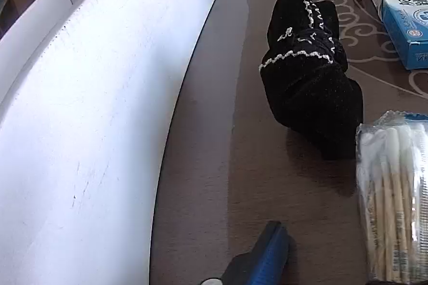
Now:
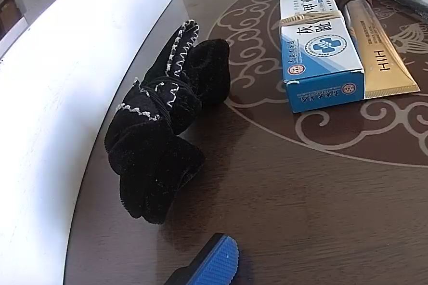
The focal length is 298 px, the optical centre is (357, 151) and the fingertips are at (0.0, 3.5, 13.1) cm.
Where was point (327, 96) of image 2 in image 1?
out of view
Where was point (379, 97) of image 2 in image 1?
out of view
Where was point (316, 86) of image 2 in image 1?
out of view
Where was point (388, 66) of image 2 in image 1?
out of view
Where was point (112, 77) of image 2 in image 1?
[191, 31]
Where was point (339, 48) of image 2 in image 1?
out of view
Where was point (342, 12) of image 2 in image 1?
out of view
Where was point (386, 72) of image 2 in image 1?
out of view
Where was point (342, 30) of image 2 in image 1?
out of view
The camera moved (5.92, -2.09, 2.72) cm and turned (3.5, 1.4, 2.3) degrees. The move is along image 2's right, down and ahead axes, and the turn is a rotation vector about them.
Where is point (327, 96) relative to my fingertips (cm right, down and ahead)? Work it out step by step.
In image 1: out of view, so can't triangulate
Depth ≈ 15.4 cm
Right of the camera = (x - centre x) × depth / focal length = (327 - 357) × 15.4 / 298 = -1.6 cm
Down from the camera = (y - centre y) × depth / focal length = (96 - 151) × 15.4 / 298 = -2.8 cm
Offset = (right, down, depth) - fingertips = (-1.6, -2.8, 15.4) - (0.0, 3.5, 13.1) = (-1.6, -6.3, 2.3) cm
Would the fingertips close on that exact spot? no
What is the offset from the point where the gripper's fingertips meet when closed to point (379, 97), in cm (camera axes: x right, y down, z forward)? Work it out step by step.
In image 1: out of view, so can't triangulate
Depth ≈ 16.9 cm
Right of the camera = (x - centre x) × depth / focal length = (379 - 357) × 16.9 / 298 = 1.2 cm
Down from the camera = (y - centre y) × depth / focal length = (97 - 151) × 16.9 / 298 = -3.1 cm
Offset = (right, down, depth) - fingertips = (1.2, -3.1, 16.9) - (0.0, 3.5, 13.1) = (1.2, -6.6, 3.8) cm
Would the fingertips close on that exact spot? no
